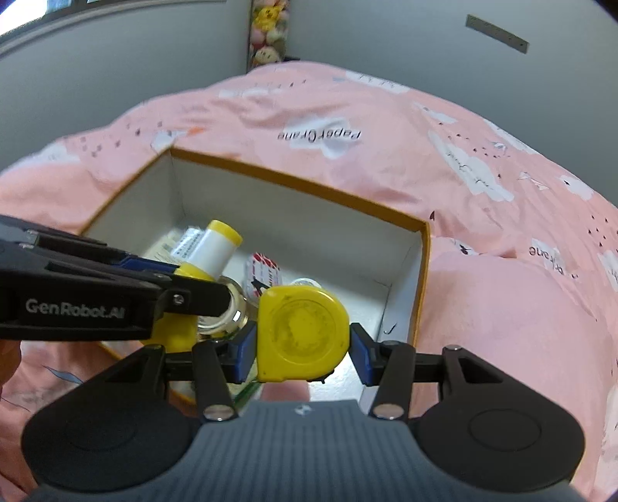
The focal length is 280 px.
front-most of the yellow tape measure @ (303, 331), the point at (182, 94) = The yellow tape measure @ (303, 331).
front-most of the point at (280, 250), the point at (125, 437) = The point at (125, 437).
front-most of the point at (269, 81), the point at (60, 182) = The point at (60, 182).
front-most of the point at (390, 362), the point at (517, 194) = The point at (390, 362).
